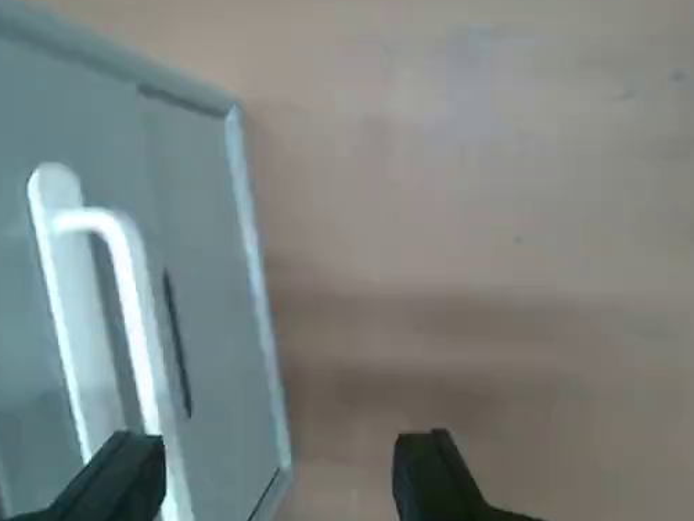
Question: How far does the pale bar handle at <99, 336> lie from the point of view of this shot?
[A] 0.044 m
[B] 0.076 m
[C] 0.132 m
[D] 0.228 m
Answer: [D]

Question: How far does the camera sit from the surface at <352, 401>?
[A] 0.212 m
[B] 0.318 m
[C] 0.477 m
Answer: [C]

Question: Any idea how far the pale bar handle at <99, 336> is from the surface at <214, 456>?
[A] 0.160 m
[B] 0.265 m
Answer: [A]

